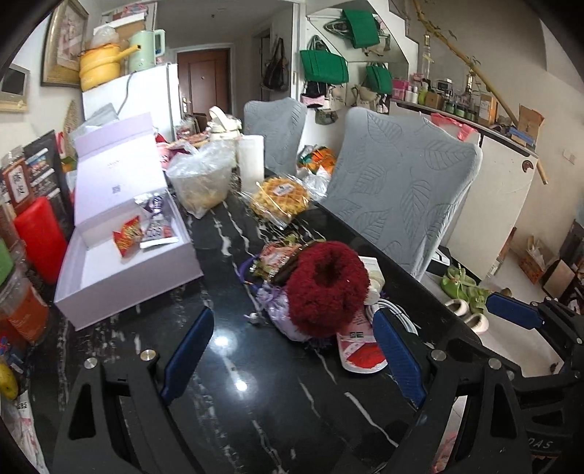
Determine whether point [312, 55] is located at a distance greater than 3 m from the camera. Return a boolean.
False

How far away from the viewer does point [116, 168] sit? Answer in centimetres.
~36.5 cm.

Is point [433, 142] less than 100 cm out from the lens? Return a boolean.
True

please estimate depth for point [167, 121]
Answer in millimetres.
~856 mm.

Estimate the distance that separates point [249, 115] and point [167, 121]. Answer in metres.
~0.419 m.

